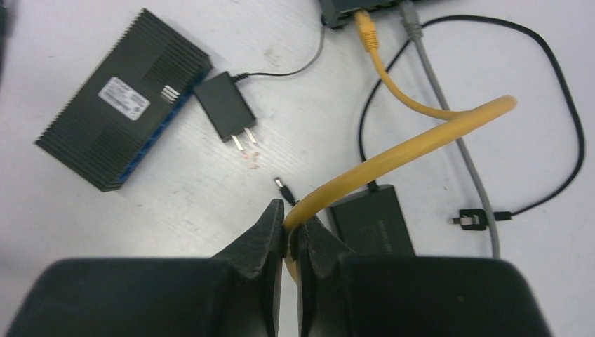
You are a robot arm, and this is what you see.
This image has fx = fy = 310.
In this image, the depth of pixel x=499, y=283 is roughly 3 cm.
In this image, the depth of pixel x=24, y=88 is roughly 26 cm.
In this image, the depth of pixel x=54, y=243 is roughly 26 cm.
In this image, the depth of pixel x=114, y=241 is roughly 27 cm.
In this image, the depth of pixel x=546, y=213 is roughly 30 cm.
